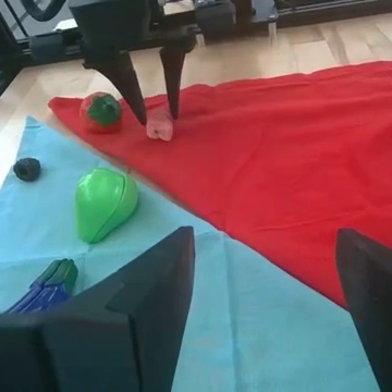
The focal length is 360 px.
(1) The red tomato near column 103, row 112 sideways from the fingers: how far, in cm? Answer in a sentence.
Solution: The TCP must translate sideways to align with the red tomato near column 103, row 112, by 14.9 centimetres left.
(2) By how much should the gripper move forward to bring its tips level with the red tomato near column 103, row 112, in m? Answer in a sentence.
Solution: The fingertips would come level with the red tomato near column 103, row 112 after a forward move of 0.289 metres.
